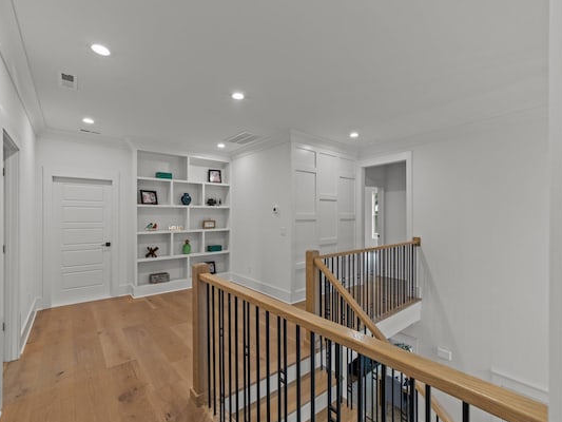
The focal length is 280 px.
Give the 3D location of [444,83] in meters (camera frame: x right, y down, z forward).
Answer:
(1.64, -1.27, 2.82)

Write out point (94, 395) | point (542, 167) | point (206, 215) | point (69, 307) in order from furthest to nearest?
point (206, 215) > point (69, 307) > point (542, 167) > point (94, 395)

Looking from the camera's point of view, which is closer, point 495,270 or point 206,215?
point 495,270

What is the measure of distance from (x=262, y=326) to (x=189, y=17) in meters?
3.18

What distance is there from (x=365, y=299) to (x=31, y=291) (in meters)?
4.43

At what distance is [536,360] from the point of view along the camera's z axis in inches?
136

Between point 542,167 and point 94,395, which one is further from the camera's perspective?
point 542,167

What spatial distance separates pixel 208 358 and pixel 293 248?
2.38m

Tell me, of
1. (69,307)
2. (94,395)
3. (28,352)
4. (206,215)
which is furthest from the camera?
(206,215)

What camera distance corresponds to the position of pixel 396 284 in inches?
170

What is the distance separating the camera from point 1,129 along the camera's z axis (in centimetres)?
200

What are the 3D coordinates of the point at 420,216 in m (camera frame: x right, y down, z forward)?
(2.27, 0.10, 4.56)

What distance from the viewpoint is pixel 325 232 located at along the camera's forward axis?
478cm

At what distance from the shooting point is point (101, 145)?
454 cm

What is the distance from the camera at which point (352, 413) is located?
2345 millimetres

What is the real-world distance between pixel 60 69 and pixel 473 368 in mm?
5961

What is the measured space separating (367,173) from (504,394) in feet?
18.8

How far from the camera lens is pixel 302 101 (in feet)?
10.5

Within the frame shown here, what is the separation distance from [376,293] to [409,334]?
1.33 metres

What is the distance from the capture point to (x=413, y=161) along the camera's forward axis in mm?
4662

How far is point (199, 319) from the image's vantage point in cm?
208

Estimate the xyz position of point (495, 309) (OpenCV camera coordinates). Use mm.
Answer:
(2878, 1331, 3744)
